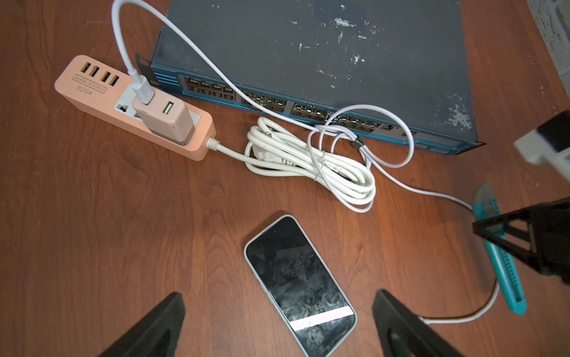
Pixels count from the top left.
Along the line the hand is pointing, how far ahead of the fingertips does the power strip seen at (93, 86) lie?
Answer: 0.17 meters
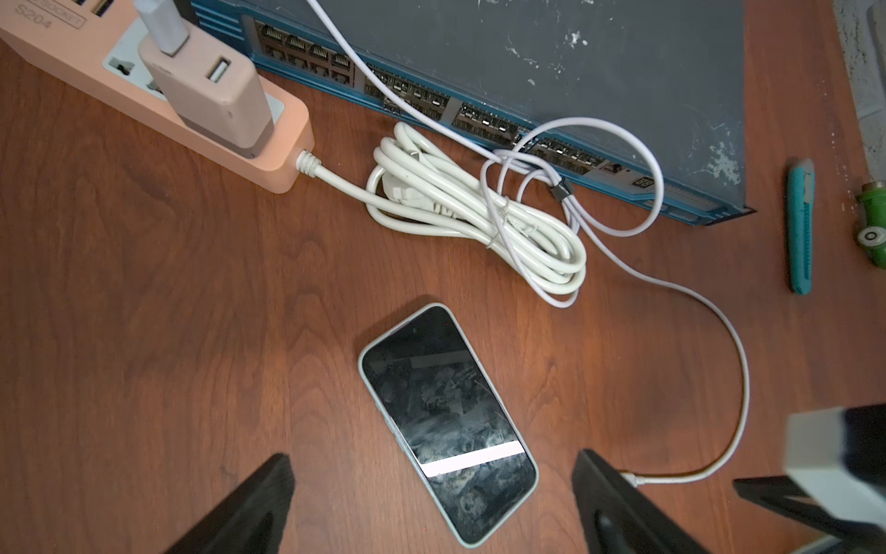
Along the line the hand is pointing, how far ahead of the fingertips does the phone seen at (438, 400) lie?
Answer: 0.09 meters
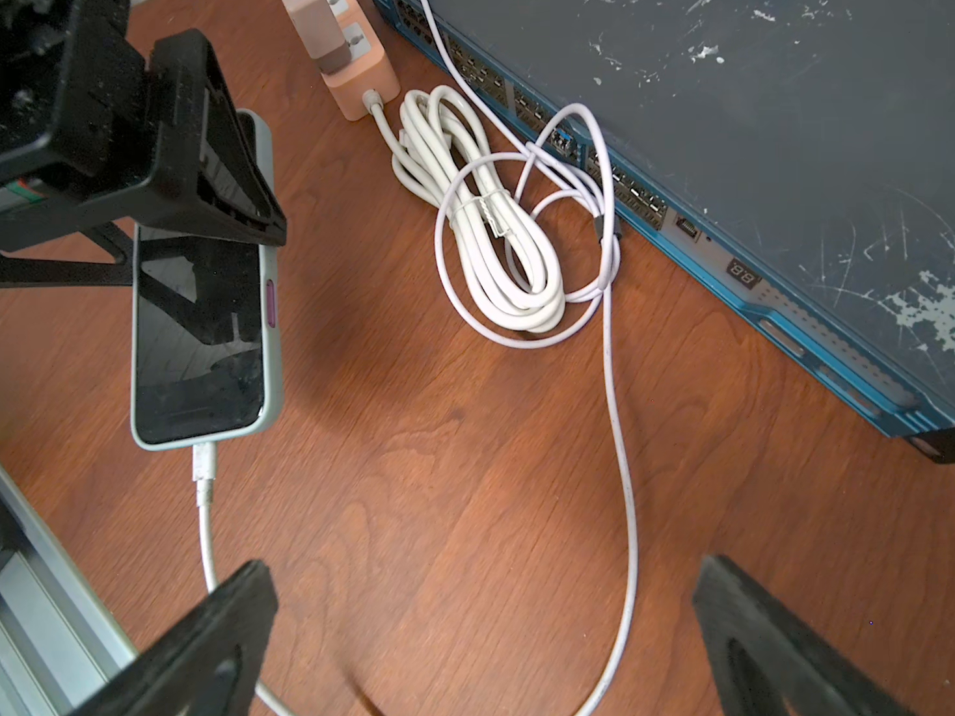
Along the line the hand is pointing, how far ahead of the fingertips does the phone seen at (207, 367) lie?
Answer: 0.11 meters
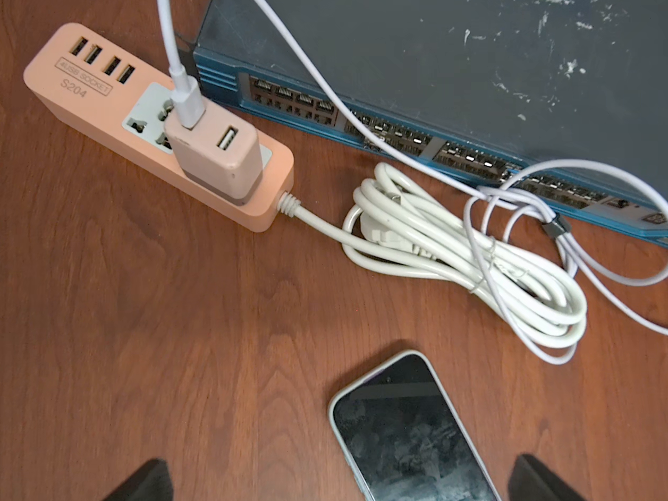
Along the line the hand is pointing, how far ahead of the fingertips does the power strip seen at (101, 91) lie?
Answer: 0.17 meters
